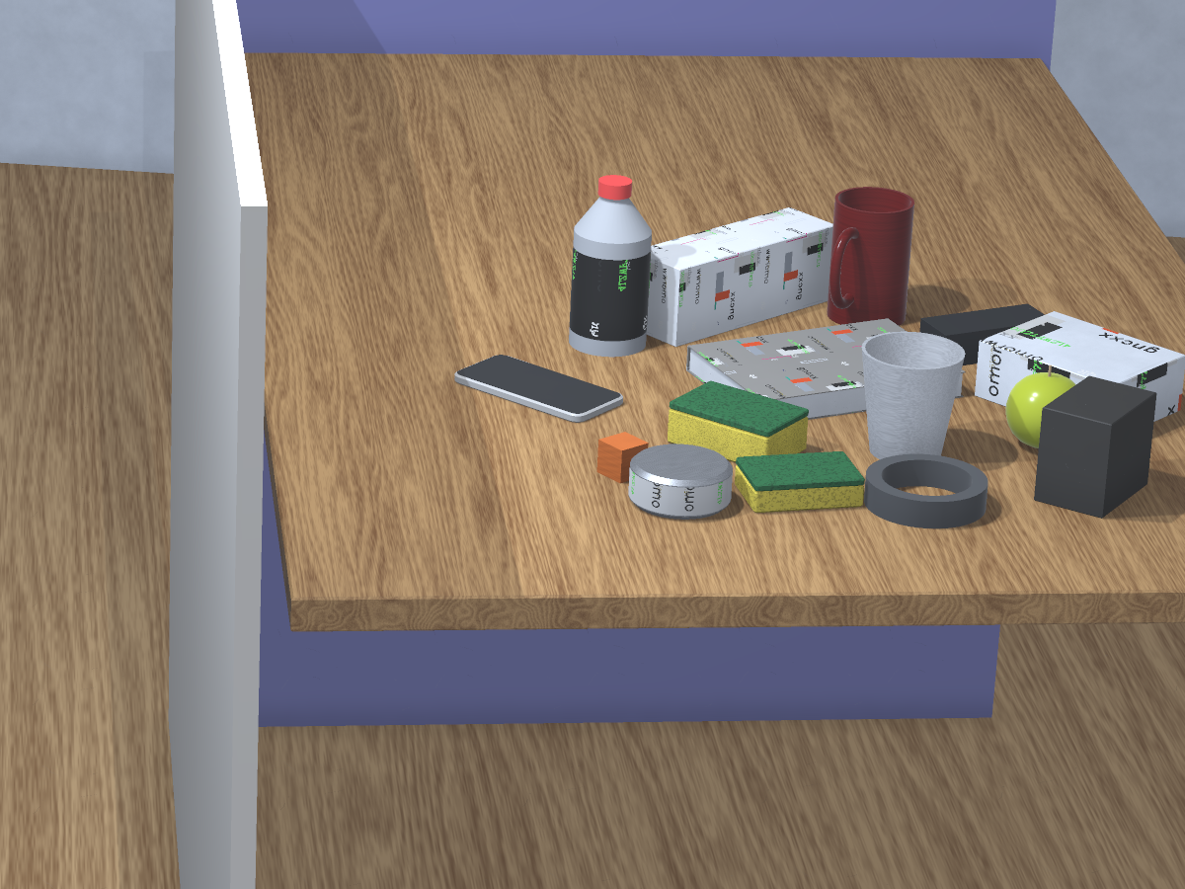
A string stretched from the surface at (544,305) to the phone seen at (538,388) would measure 23 cm.
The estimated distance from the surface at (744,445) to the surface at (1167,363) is 40 cm.
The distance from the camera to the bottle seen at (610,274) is 388 cm.
